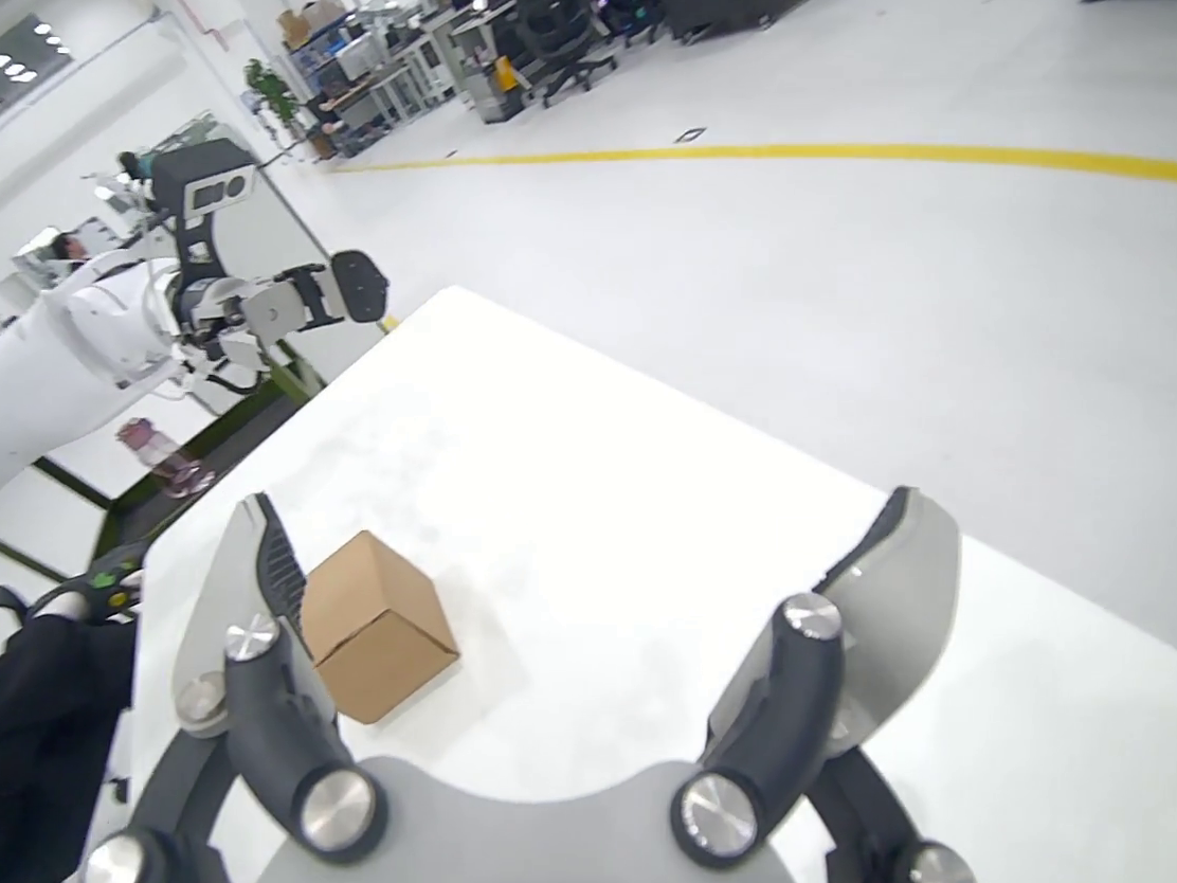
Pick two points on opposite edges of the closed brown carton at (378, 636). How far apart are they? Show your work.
Physical span ≈ 11.2 cm
Edge pixels: (321, 563), (419, 688)
Span in pixels = √((419 − 321)² + (688 − 563)²) = 159 px
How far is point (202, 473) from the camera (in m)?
1.028
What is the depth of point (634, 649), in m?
0.307
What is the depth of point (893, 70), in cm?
185.2
